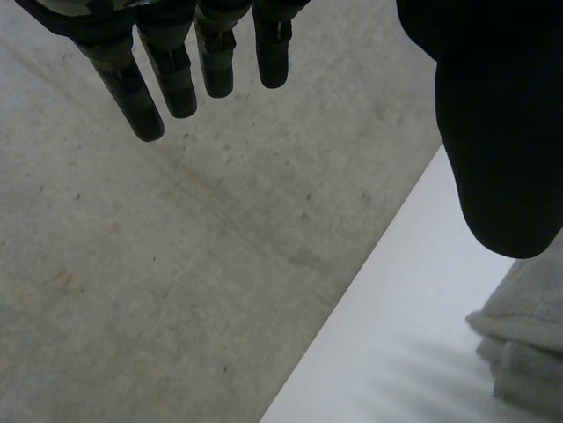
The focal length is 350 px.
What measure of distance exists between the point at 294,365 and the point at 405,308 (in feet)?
0.929

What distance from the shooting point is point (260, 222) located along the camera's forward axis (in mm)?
659

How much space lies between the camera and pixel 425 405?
0.293 m

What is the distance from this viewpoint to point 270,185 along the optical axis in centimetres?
67.6

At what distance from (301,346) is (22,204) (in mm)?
543

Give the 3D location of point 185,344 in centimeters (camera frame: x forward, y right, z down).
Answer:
(59.1, -16.7, 22.3)

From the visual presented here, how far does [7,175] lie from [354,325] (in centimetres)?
62.5

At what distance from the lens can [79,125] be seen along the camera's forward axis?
0.623 m

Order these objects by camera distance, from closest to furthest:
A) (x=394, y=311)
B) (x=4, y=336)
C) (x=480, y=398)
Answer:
(x=480, y=398)
(x=394, y=311)
(x=4, y=336)

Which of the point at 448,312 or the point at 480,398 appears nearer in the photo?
the point at 480,398

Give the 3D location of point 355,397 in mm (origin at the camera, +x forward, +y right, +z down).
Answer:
(386, 83, 205)

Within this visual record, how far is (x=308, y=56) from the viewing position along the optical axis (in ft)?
2.454

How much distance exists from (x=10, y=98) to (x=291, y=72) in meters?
0.525

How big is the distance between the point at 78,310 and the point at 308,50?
67.5cm

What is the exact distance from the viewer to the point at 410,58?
2.639 ft

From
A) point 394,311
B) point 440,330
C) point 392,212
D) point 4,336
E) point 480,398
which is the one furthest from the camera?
point 392,212

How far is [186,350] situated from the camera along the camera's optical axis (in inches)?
23.22

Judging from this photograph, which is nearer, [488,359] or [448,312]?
[488,359]

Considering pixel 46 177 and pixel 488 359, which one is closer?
pixel 488 359

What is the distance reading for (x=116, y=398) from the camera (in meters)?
0.555

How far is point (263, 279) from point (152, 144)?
12.86 inches

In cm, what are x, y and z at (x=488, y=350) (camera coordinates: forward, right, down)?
(27.6, 16.6, 10.9)

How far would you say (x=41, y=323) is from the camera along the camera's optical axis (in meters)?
0.552
